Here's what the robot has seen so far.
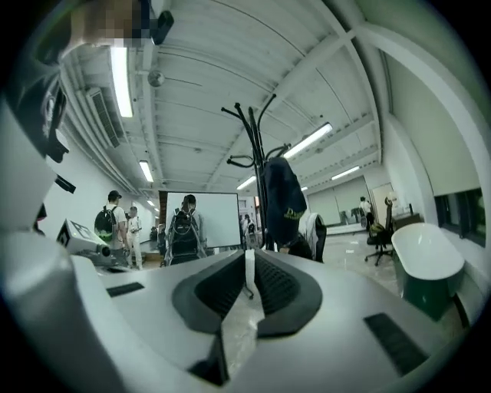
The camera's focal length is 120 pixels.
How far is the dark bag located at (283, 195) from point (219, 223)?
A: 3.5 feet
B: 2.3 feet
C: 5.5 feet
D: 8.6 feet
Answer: C
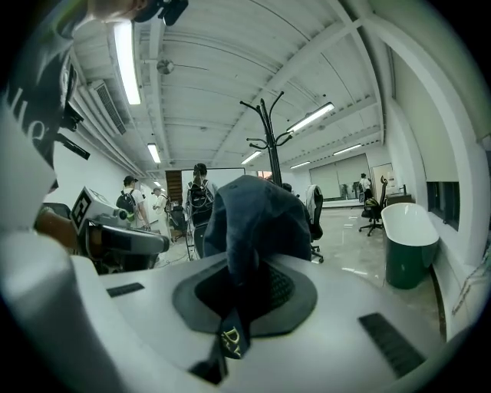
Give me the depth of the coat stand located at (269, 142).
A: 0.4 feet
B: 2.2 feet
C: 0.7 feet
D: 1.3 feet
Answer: B
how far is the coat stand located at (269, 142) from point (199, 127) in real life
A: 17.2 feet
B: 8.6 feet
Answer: B
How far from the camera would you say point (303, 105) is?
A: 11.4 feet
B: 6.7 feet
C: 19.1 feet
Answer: B
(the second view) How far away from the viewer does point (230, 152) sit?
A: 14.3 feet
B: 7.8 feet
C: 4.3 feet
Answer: A
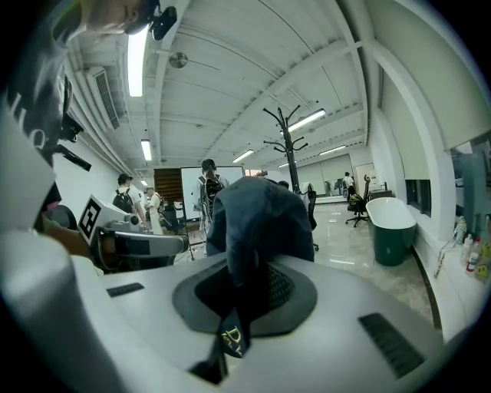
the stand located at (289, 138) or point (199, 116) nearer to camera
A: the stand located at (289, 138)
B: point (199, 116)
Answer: A
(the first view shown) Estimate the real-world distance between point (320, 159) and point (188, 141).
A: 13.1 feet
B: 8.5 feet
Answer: A
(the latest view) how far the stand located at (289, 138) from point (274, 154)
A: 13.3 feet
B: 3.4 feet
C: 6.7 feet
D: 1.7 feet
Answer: A
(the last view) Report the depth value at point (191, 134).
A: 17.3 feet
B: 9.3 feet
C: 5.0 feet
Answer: B
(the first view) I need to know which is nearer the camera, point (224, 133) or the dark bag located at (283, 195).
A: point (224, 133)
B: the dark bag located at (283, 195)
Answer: B
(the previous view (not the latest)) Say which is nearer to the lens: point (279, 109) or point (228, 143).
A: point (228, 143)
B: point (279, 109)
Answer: B
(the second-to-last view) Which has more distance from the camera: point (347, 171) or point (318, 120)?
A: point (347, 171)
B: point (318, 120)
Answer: A
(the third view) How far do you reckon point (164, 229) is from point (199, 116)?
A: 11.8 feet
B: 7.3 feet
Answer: A
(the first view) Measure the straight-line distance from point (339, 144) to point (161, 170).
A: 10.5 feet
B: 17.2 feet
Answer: B
